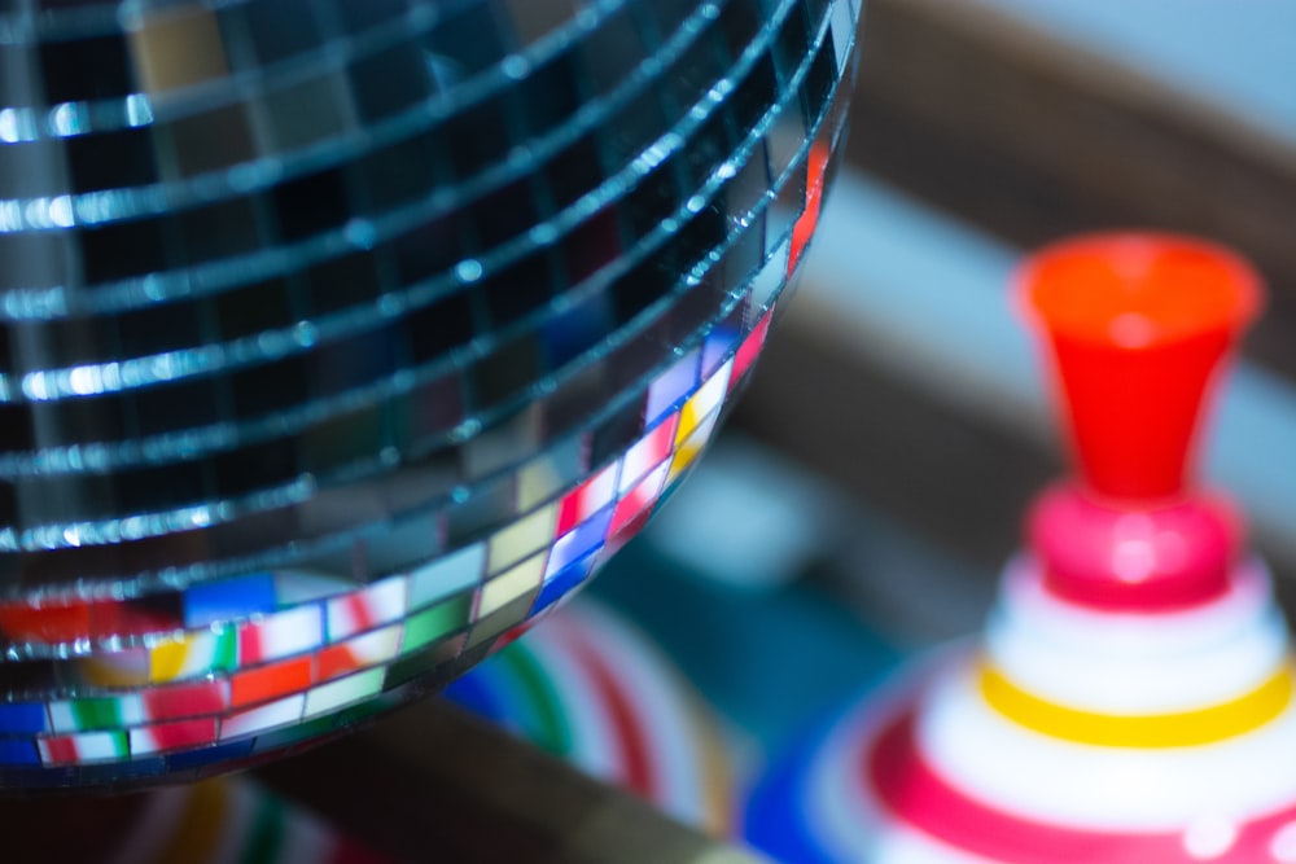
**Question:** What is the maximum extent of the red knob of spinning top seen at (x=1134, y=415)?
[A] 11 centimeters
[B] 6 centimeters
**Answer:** [B] 6 centimeters

